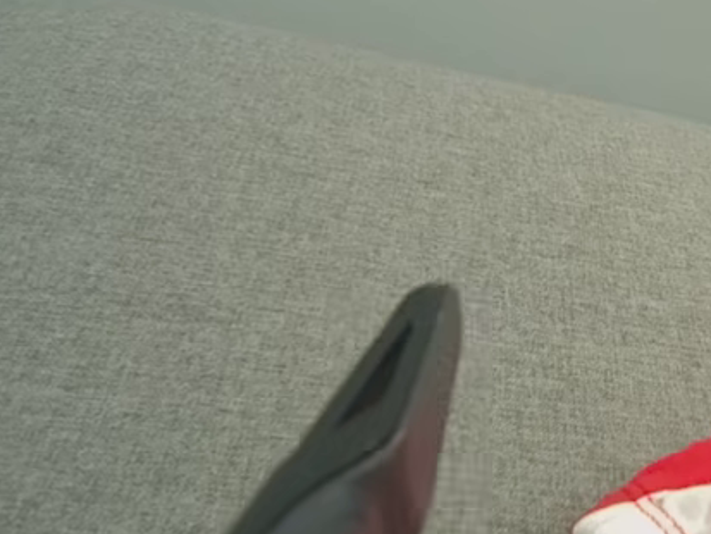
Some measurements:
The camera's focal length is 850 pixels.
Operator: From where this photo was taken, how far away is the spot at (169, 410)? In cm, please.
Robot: About 19.4 cm
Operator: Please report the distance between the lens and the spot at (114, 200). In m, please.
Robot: About 0.242 m
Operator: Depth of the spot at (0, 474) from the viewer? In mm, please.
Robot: About 182 mm
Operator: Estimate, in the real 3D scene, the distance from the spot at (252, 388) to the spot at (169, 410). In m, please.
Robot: About 0.017 m
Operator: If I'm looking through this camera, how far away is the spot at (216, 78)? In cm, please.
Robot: About 29.5 cm
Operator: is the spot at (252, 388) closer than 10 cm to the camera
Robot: No
